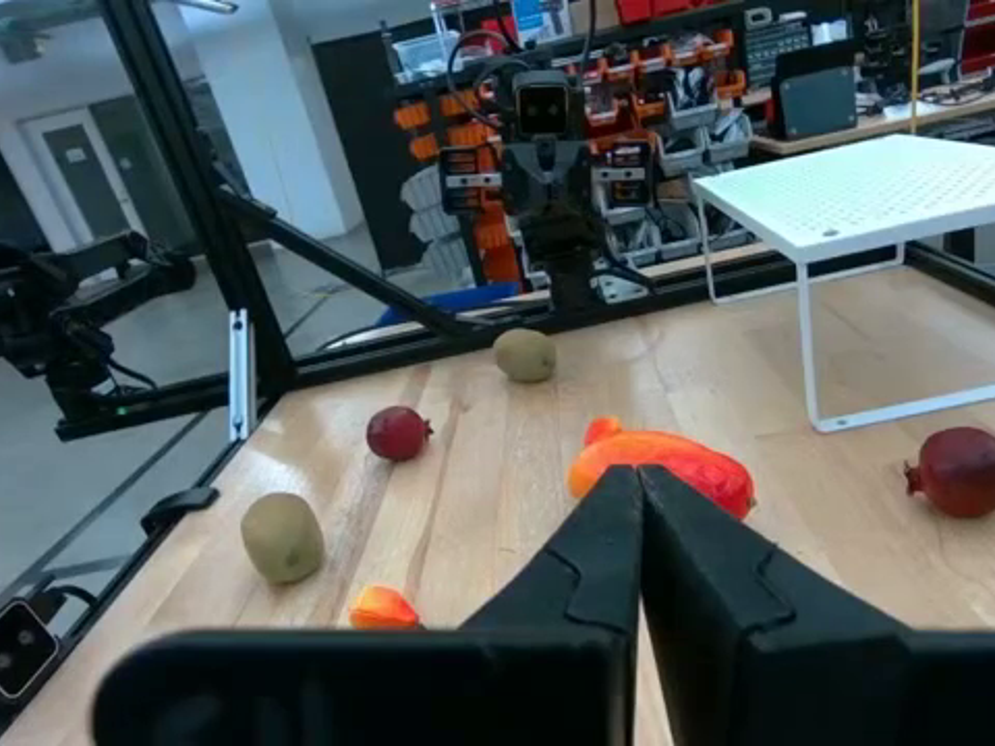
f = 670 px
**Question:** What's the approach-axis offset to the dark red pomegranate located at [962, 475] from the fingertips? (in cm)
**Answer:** About 21.1 centimetres along the axis.

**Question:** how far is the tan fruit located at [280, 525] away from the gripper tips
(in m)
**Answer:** Approximately 0.386 metres.

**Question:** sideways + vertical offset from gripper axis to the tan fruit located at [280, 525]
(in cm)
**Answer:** The sideways and vertical offset from the gripper's axis to the tan fruit located at [280, 525] is 19.6 centimetres to the left and 18.6 centimetres down.

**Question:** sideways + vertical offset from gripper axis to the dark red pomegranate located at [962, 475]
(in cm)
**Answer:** Move 19.5 centimetres to the right and 11.4 centimetres down.

